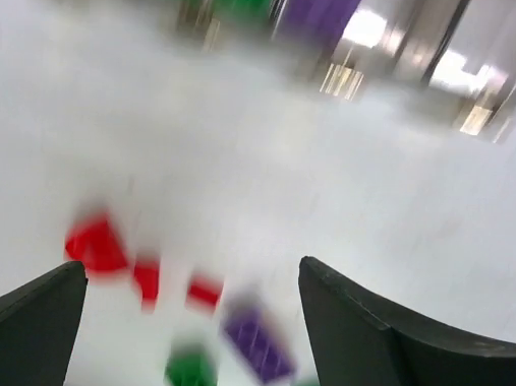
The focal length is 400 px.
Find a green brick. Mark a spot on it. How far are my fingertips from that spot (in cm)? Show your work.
Where the fingertips would meet: at (191, 267), depth ≈ 14.9 cm
Green brick: at (190, 375), depth ≈ 31.5 cm
Forward = object depth - fingertip depth = 31.5 - 14.9 = 16.6 cm
Right of the fingertips ≈ -0.6 cm
Down from the fingertips ≈ 10.7 cm
Total distance = √(forward² + right² + down²) = √(16.6² + (-0.6)² + 10.7²) = 19.8 cm
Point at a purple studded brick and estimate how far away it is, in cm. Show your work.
Position in the image: (245, 329)
Edge pixels: (244, 357), (274, 337)
Size in pixels = √((274 - 244)² + (357 - 337)²) = 36 px
Actual size ≈ 2.8 cm
Distance = focal length × actual size / size in pixels = 400 × 2.8 / 36 = 31.1 cm
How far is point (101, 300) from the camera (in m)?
0.32
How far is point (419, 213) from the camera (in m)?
0.27
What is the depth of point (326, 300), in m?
0.12
